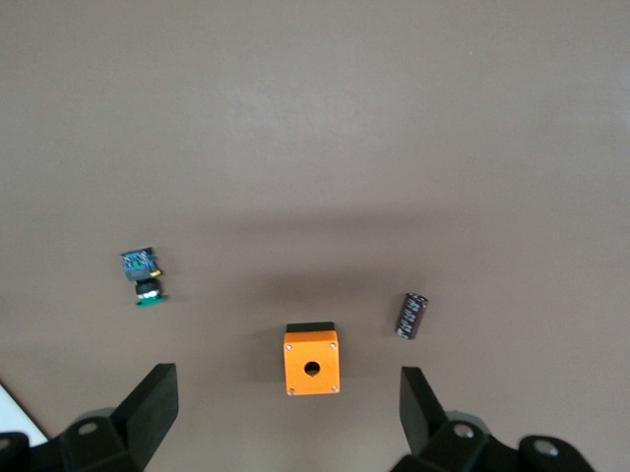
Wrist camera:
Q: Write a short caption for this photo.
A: Three small parts below a robot gripper
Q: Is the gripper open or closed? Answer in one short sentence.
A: The gripper is open.
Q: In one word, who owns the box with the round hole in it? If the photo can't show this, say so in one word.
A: Unknown
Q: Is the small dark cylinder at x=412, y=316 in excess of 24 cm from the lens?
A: yes
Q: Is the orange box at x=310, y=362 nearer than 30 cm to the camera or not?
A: no
